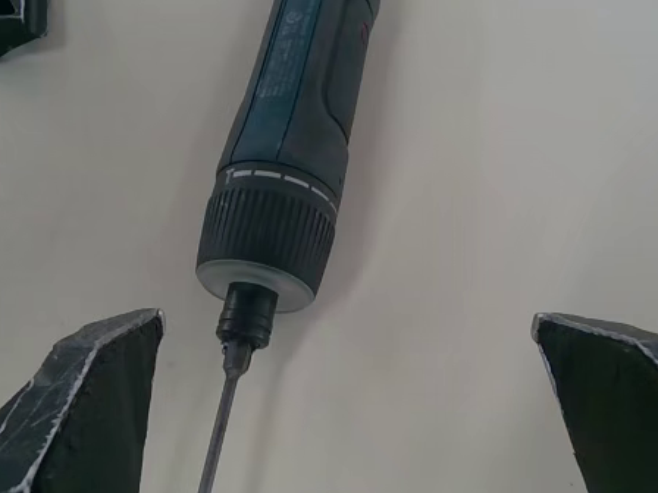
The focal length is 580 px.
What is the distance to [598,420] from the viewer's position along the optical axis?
0.274 ft

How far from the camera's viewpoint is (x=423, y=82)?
8.35 inches

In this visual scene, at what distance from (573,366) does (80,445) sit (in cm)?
7.1

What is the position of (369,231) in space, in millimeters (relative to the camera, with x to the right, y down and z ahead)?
(13, -5, 184)

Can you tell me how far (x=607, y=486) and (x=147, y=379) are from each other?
0.234 feet

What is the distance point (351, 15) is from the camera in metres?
0.189

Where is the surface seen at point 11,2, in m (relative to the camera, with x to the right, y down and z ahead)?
(-0.110, -0.084, 0.198)

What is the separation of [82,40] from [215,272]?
0.367 ft

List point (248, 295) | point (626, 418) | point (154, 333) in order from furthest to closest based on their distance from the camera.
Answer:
1. point (248, 295)
2. point (154, 333)
3. point (626, 418)

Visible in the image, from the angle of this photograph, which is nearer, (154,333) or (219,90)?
(154,333)

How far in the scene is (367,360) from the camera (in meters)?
0.163

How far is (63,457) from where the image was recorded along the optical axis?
0.203ft

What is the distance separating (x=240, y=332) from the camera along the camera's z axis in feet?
0.467

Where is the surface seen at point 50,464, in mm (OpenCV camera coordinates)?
(-29, 23, 60)

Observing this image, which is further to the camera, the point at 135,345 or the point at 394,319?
the point at 394,319

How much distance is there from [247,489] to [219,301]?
5.1 centimetres

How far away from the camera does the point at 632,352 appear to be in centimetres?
7.5

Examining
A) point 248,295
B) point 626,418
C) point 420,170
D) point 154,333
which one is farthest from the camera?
point 420,170

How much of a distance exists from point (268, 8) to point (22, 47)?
8.8 cm

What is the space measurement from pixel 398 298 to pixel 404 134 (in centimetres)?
6.2

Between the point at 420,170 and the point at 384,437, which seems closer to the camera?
the point at 384,437

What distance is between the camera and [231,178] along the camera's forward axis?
157 mm

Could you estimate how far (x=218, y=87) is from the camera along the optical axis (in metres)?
0.196
